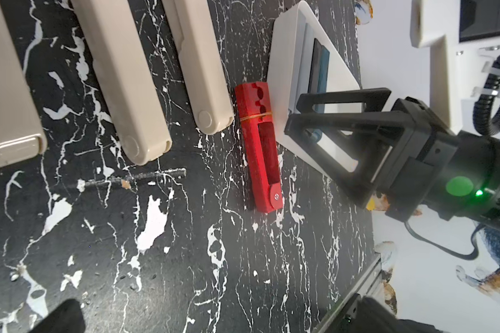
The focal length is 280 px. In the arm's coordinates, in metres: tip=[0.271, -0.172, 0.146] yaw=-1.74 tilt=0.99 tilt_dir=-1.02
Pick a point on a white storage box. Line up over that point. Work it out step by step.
White storage box: at (283, 54)
Spot straight below the gripper: (67, 255)
Error right in the picture ≈ 0.229 m
Error up in the picture ≈ 0.198 m
Picture right, in the arm's axes = (cos(yaw), sin(yaw)) = (cos(-1.74), sin(-1.74)) = (-0.168, -0.986)
Picture up, in the arm's axes = (-sin(yaw), cos(yaw)) = (0.986, -0.168)
Move = error right × picture right + error up × picture up = 0.229 × (-0.168, -0.986) + 0.198 × (0.986, -0.168) = (0.157, -0.259) m
New position = tip + move = (0.271, -0.172) + (0.157, -0.259) = (0.428, -0.431) m
Length of the move = √(0.157² + (-0.259)²) = 0.303 m
Already lined up (within 0.02 m)? 0.303 ≥ 0.02, so no
